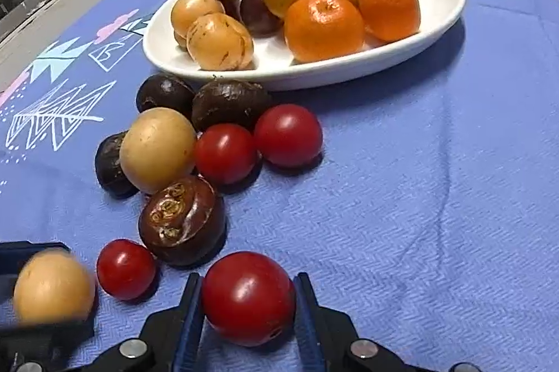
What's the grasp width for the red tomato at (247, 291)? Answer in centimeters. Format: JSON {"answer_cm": 3.0}
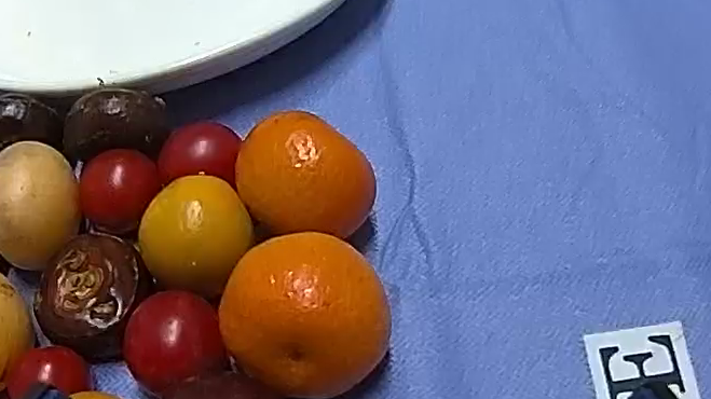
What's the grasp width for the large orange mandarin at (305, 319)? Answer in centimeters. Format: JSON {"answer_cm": 4.7}
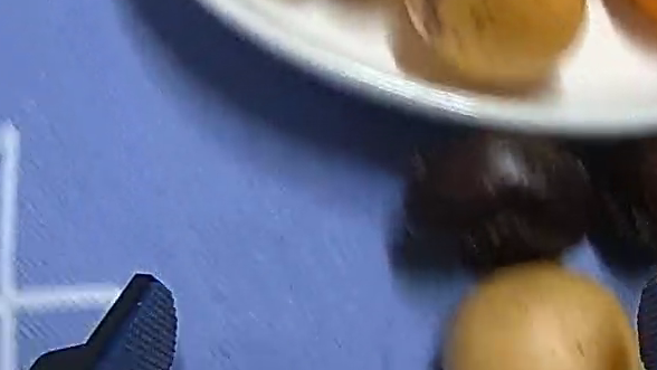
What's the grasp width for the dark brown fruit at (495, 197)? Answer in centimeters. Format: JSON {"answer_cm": 2.7}
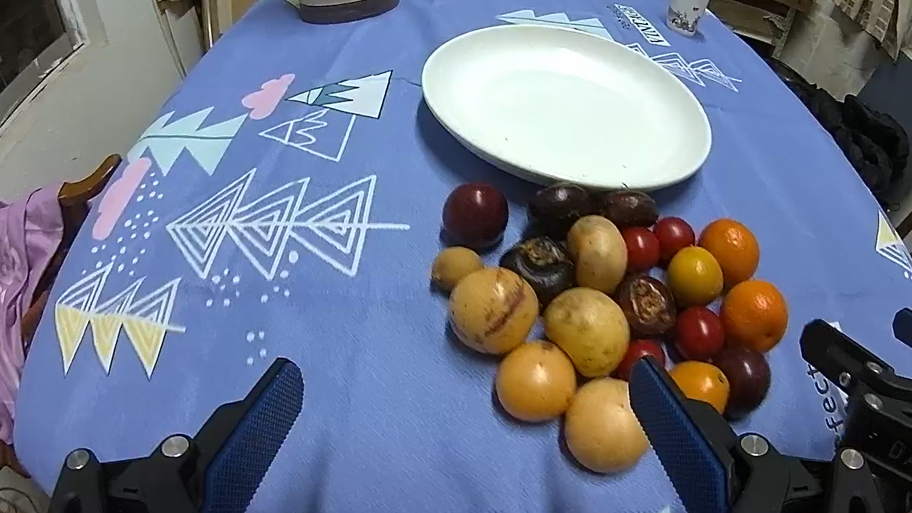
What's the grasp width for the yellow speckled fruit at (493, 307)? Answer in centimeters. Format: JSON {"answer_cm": 4.0}
